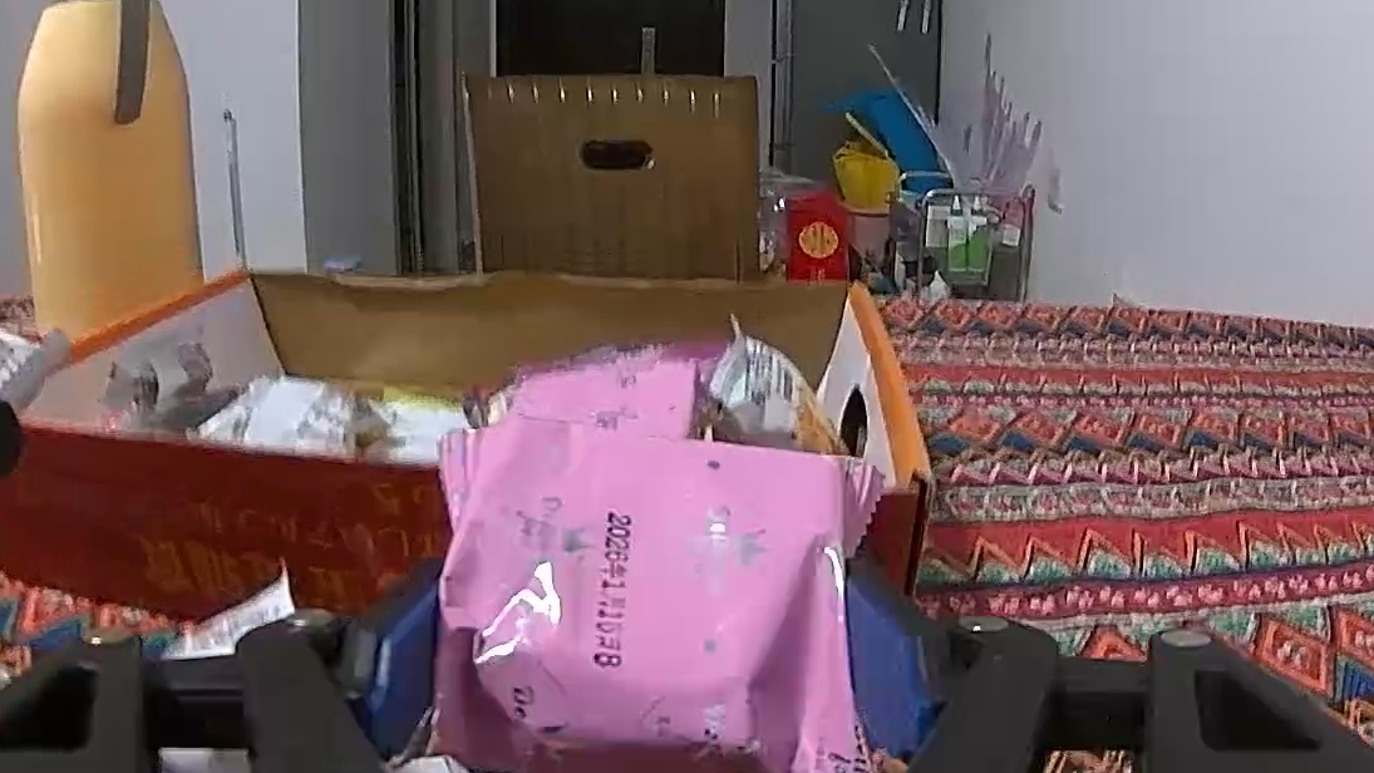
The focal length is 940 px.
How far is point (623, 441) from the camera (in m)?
0.147
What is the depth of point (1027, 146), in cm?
197.2
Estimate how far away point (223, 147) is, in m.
2.686
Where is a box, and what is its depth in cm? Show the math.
Position in the image: (592, 173)
Opposite edges: (473, 179), (756, 177)
Apparent span = sqrt((756 - 473)**2 + (179 - 177)**2) = 283 px
Real span ~ 37.2 cm
Distance from the camera = focal length * real span / apparent span = 940 * 37.2 / 283 = 123.6 cm
